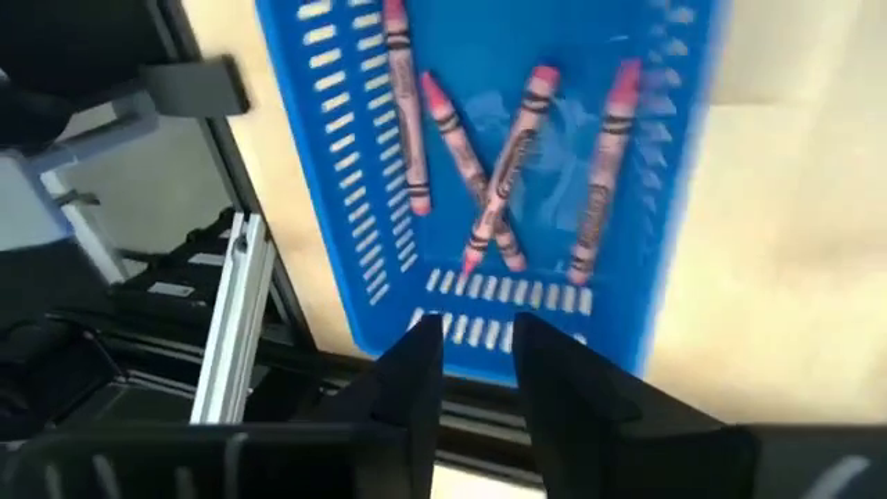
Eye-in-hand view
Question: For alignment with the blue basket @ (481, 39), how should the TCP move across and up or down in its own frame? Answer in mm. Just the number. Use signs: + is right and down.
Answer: (4, -71)

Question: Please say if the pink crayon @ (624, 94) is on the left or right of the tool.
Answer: right

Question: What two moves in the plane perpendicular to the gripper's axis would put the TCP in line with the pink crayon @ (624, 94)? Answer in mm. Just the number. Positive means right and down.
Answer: (50, -52)

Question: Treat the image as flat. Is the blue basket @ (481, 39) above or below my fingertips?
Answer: above

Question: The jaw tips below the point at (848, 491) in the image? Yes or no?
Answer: no

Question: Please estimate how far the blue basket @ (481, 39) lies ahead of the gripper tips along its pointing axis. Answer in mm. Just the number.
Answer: 81

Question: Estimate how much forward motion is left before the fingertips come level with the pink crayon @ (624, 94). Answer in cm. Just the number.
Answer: 6

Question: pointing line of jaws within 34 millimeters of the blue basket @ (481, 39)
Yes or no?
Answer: no

